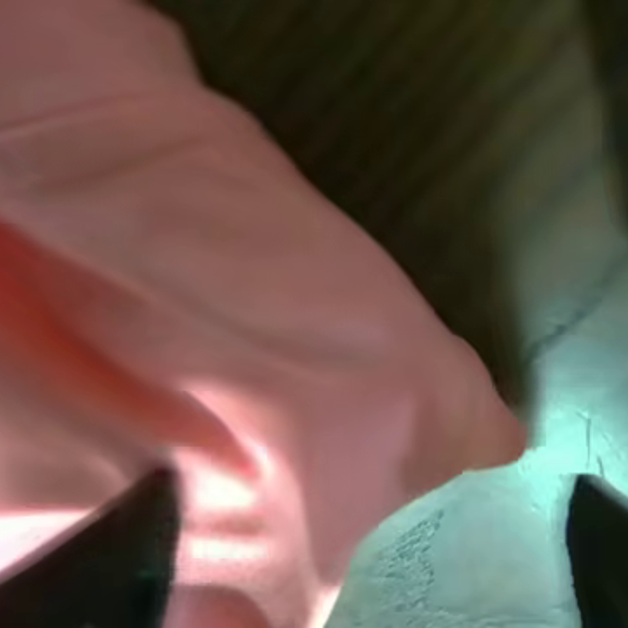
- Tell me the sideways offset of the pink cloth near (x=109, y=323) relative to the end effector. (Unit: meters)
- Left by 0.045 m
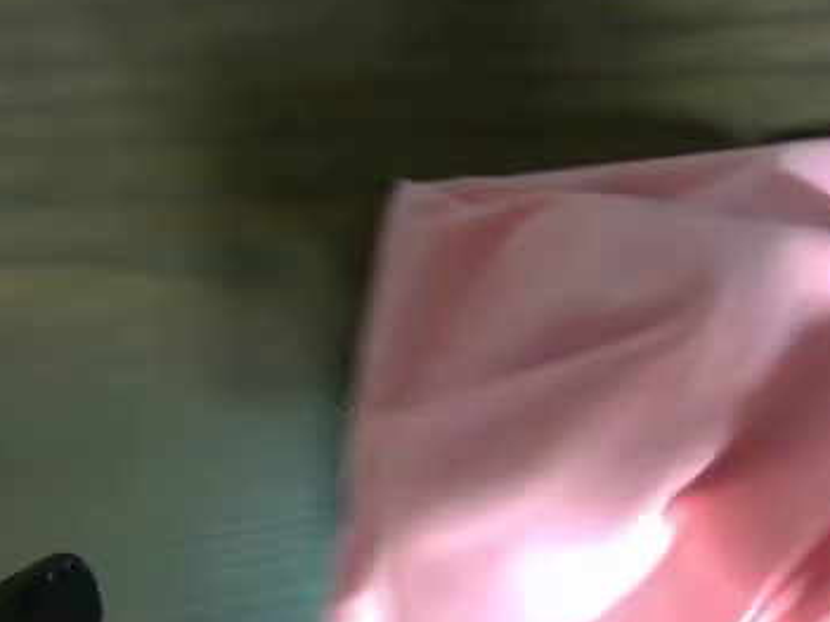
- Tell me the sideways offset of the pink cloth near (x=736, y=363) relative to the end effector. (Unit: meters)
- Right by 0.054 m
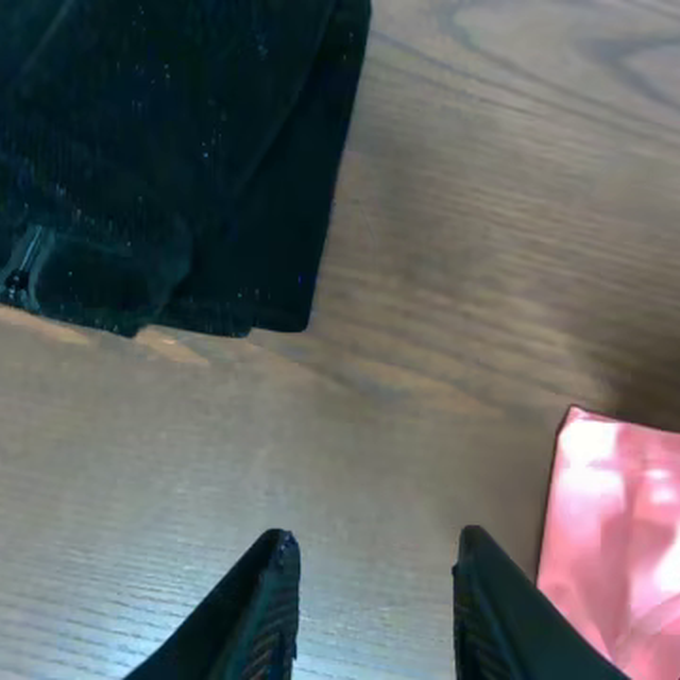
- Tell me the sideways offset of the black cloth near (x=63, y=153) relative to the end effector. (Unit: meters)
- Left by 0.143 m
